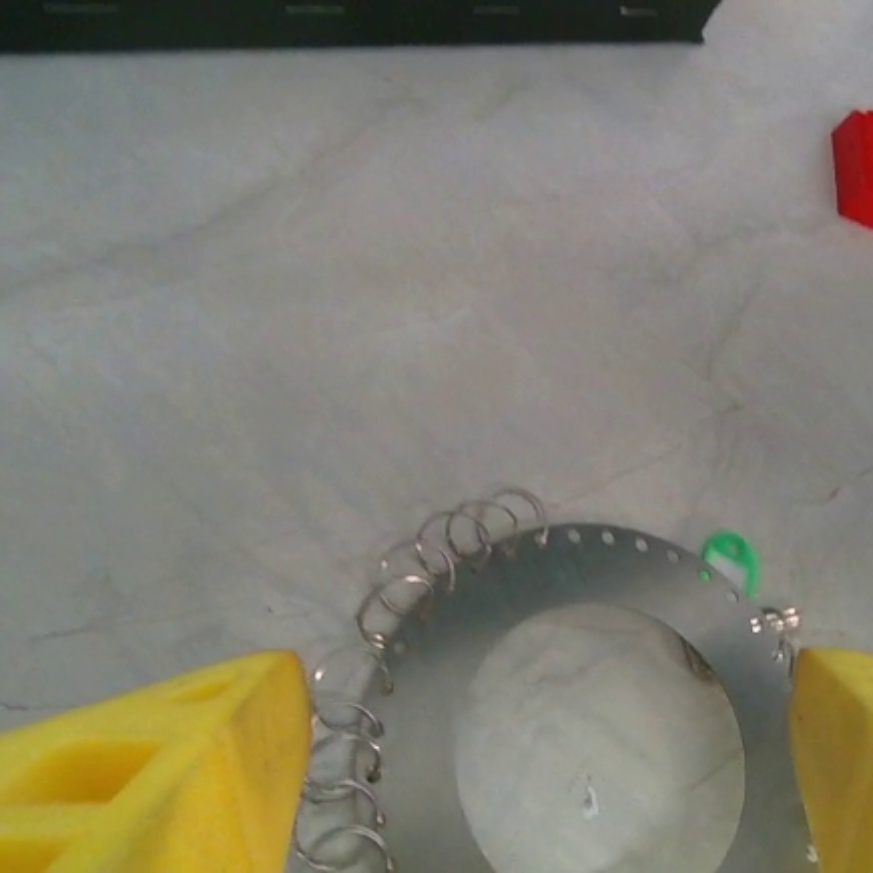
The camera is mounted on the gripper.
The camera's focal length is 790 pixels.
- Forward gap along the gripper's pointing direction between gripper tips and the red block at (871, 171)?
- The red block at (871, 171): 33.9 cm.
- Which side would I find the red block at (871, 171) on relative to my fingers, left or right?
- Pretty sure it's right.
